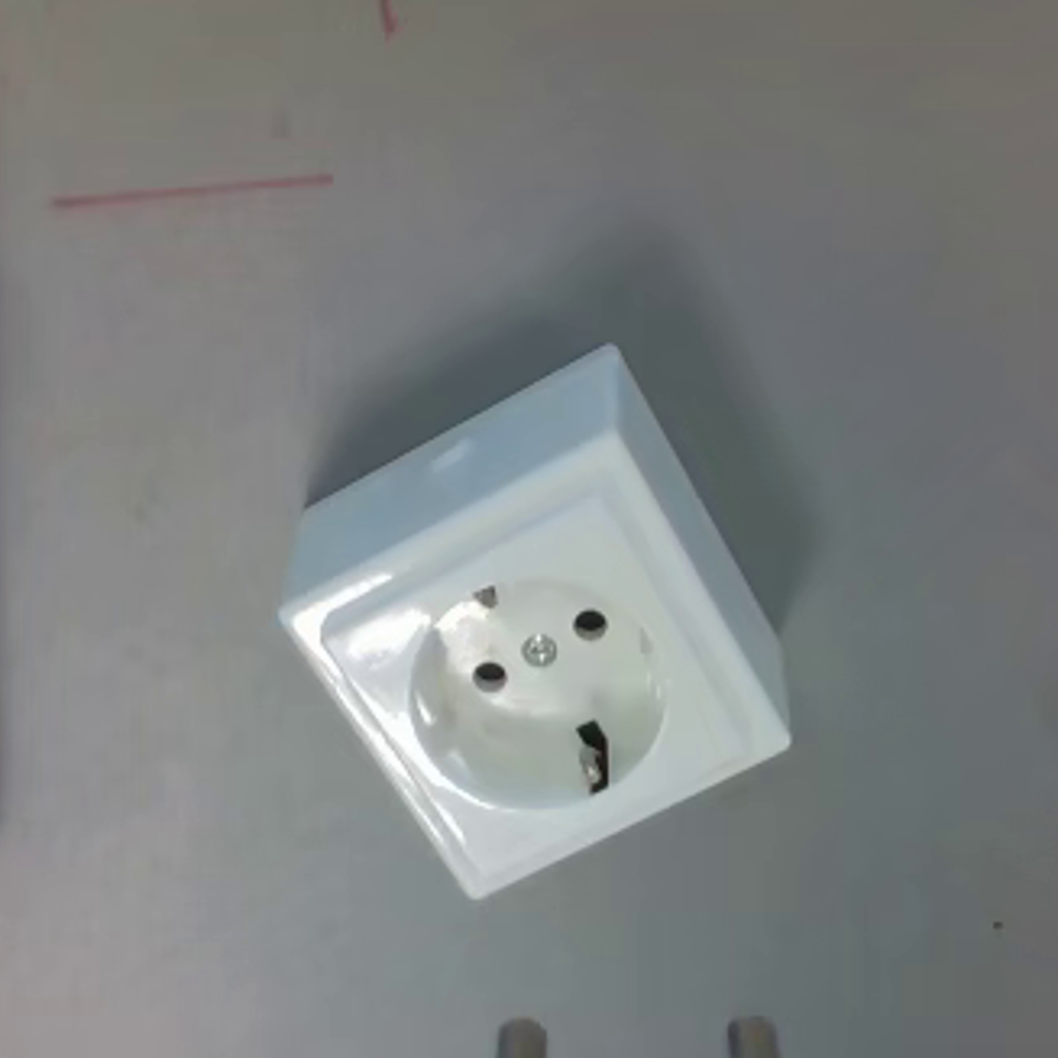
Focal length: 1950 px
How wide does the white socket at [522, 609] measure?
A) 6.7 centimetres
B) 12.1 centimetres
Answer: A
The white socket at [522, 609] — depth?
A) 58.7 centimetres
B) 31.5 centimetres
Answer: B
